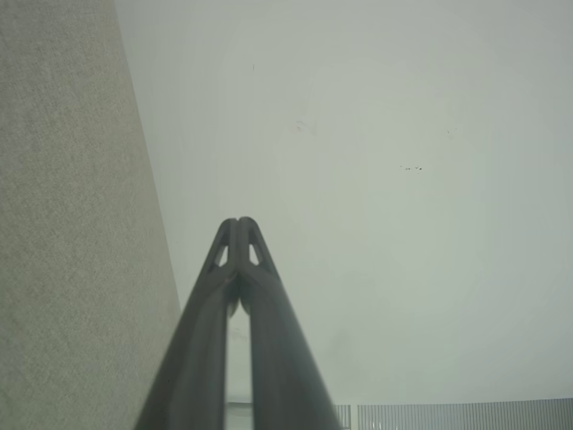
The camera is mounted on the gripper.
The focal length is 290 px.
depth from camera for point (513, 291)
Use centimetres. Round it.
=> 84 cm
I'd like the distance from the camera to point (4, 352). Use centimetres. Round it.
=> 14 cm
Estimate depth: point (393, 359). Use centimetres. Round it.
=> 95 cm
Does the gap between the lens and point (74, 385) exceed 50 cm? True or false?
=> false
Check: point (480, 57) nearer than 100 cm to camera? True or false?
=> true
